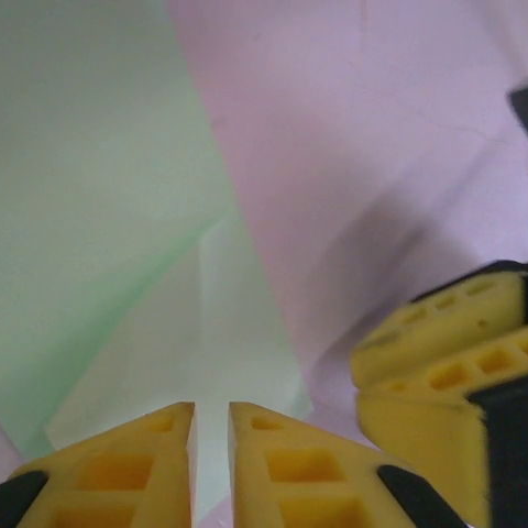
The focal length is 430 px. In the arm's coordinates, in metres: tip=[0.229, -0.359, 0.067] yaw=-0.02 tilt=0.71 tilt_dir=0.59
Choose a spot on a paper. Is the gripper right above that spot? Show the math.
Paper: at (51, 198)
Where the gripper would land: (119, 367)
Offset right in the image ≈ -0.019 m
Offset up in the image ≈ 0.052 m
Image right, in the arm's axes = (cos(yaw), sin(yaw)) = (cos(-0.02), sin(-0.02)) = (1.000, -0.020)
Image up, in the arm's axes = (-sin(yaw), cos(yaw)) = (0.020, 1.000)
Move = offset right · image right + offset up · image up = -0.019 · (1.000, -0.020) + 0.052 · (0.020, 1.000) = (-0.018, 0.052) m
Target = tip + move = (0.229, -0.359) + (-0.018, 0.052) = (0.211, -0.307) m
Distance to move = √((-0.018)² + 0.052²) = 0.055 m
Lined up (within 0.02 m)? 0.055 ≥ 0.02, so no
